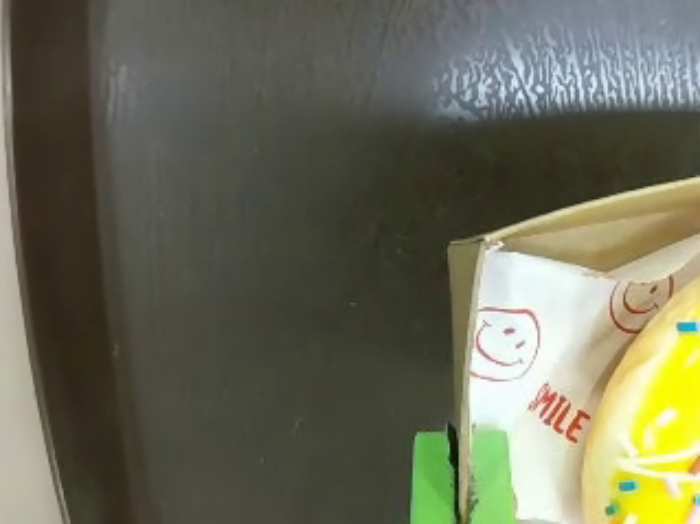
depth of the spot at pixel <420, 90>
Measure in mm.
~233 millimeters
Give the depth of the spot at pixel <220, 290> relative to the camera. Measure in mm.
~255 millimeters
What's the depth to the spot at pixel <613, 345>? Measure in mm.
~151 millimeters
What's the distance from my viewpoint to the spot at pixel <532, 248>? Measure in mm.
~146 millimeters
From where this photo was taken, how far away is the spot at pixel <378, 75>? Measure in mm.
~233 millimeters
